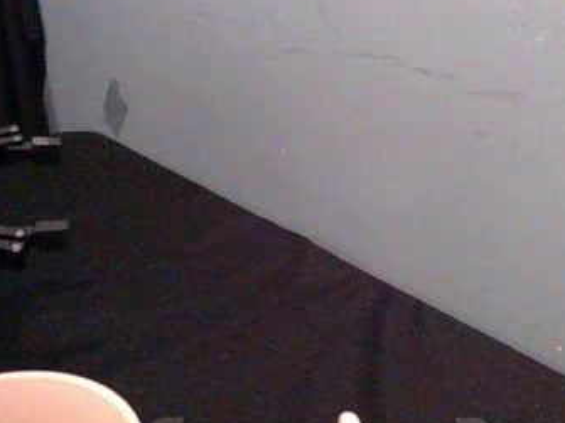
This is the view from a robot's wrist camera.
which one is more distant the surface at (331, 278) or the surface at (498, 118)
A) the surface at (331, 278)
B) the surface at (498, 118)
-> A
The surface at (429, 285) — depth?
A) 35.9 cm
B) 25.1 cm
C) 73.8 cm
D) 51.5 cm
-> D
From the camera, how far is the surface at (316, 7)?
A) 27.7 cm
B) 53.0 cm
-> B
